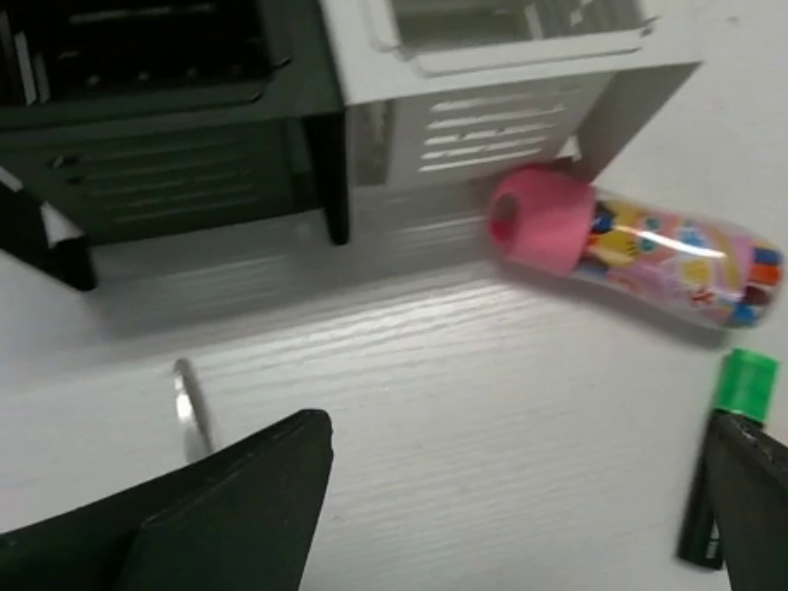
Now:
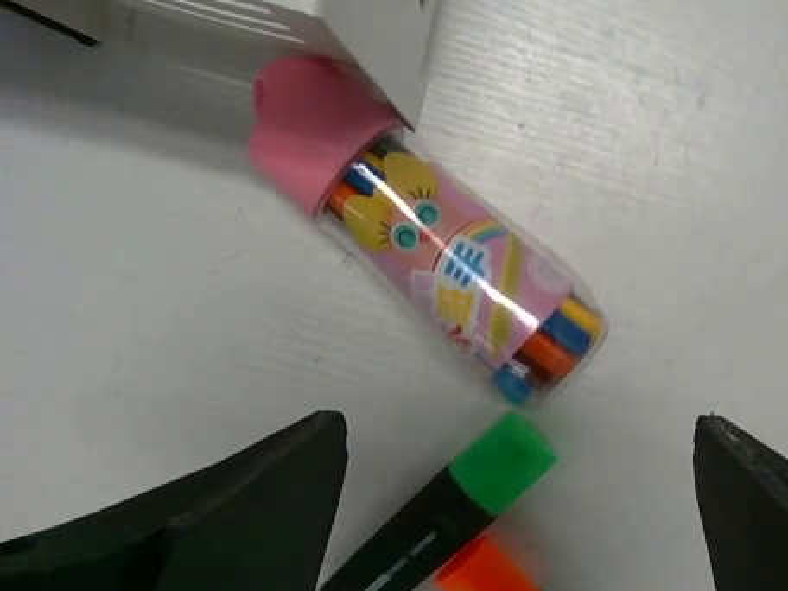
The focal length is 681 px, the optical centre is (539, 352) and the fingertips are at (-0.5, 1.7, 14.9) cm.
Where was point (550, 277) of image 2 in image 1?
[736, 229]
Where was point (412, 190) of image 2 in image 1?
[633, 216]
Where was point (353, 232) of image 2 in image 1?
[606, 262]
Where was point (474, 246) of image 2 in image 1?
[687, 229]
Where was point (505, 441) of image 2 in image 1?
[744, 367]
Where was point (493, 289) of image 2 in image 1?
[713, 251]
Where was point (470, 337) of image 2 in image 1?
[713, 290]
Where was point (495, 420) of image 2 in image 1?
[727, 362]
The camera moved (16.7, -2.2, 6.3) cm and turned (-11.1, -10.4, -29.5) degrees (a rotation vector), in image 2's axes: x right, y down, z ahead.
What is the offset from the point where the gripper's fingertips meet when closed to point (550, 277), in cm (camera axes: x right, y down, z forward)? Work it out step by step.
Same point in image 1: (736, 229)
Lens distortion: small
With the camera's turn undone = (736, 229) rotated by (11.1, 10.4, 29.5) degrees = (962, 240)
Disparity in x = 962 − 550 = 412 px
Pixels from centre = 962 − 539 = 423 px
Depth = (focal length × move right − pixels from centre × move ahead) / disparity = (681 × 16.7 − 423 × 6.3) / 412 = (11372.7 − 2664.9) / 412 = 8707.8 / 412 = 21.1 cm
Right of the camera = (x − centre x) × depth / focal length = (550 − 539) × 21.1 / 681 = 0.3 cm
Down from the camera = (y − centre y) × depth / focal length = (277 − 352) × 21.1 / 681 = -2.3 cm
Offset = (right, down, depth) − fingertips = (0.3, -2.3, 21.1) − (-0.5, 1.7, 14.9) = (0.8, -4.0, 6.2) cm
If I closed now, would that point be between the fingertips? no
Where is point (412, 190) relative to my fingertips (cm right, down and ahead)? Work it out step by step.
Same point in image 1: (633, 216)
Lens distortion: small
With the camera's turn undone = (633, 216) rotated by (11.1, 10.4, 29.5) degrees = (865, 172)
Disparity in x = 865 − 412 = 453 px
Pixels from centre = 865 − 539 = 326 px
Depth = (focal length × move right − pixels from centre × move ahead) / disparity = (681 × 16.7 − 326 × 6.3) / 453 = (11372.7 − 2053.8) / 453 = 9318.9 / 453 = 20.6 cm
Right of the camera = (x − centre x) × depth / focal length = (412 − 539) × 20.6 / 681 = -3.8 cm
Down from the camera = (y − centre y) × depth / focal length = (190 − 352) × 20.6 / 681 = -4.9 cm
Offset = (right, down, depth) − fingertips = (-3.8, -4.9, 20.6) − (-0.5, 1.7, 14.9) = (-3.3, -6.6, 5.7) cm
If I closed now, would that point be between the fingertips? no
